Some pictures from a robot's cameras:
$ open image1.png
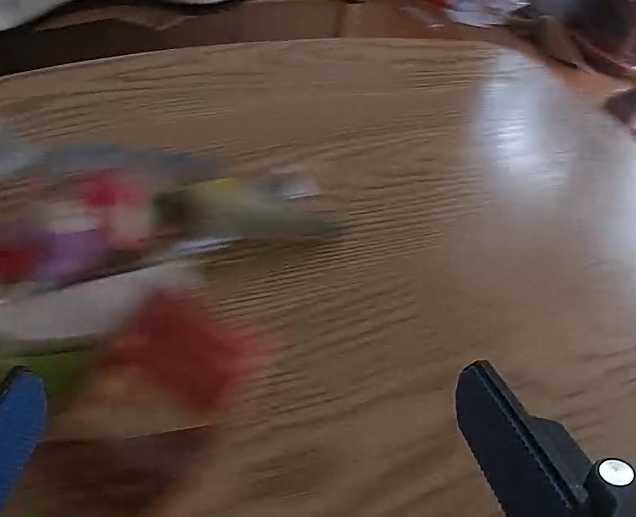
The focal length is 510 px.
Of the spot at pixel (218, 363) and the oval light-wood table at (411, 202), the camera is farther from the oval light-wood table at (411, 202).
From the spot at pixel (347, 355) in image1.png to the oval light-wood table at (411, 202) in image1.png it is 5.4 in.
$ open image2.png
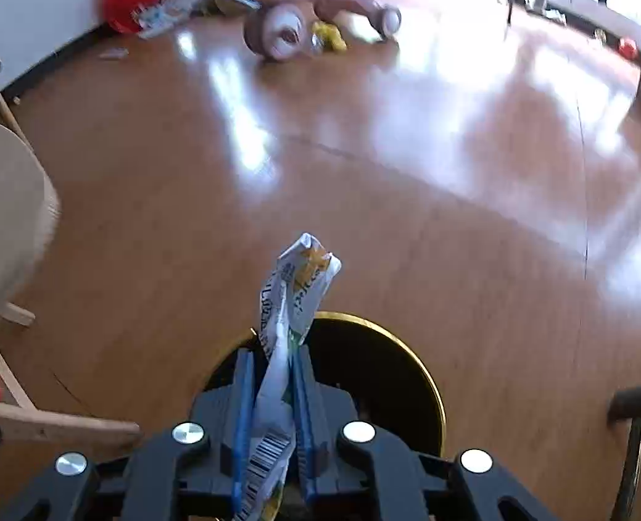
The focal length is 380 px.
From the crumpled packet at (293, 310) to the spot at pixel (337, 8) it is 62.0 in.
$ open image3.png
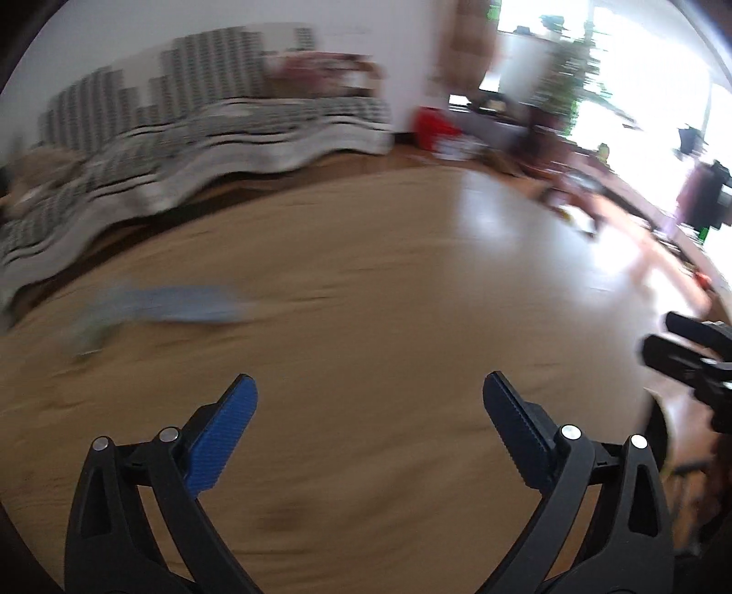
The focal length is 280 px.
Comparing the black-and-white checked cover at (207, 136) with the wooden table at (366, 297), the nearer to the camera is the wooden table.
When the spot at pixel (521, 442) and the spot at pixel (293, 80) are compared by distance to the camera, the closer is the spot at pixel (521, 442).
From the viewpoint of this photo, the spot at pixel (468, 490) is 5.5 in away.
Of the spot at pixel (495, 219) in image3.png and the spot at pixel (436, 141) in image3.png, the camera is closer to the spot at pixel (495, 219) in image3.png.
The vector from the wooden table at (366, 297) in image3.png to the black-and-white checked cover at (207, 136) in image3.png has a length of 29.8 in.
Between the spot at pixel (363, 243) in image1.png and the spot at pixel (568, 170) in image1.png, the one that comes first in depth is the spot at pixel (363, 243) in image1.png.
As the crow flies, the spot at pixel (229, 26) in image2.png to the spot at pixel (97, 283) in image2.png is 56.5 in.
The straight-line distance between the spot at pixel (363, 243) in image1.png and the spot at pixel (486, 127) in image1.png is 8.6 in.
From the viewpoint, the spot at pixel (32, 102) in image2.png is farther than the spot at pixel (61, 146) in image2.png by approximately 10.2 in.
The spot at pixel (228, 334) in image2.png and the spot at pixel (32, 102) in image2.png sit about 63.0 in from each other.
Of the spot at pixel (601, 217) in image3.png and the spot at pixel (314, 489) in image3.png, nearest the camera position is the spot at pixel (314, 489) in image3.png.
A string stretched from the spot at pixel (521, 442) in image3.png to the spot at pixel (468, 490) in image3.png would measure 4.2 in.
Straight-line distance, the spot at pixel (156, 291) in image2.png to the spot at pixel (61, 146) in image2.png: 30.8 in.
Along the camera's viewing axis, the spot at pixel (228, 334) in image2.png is 25.3 in out.
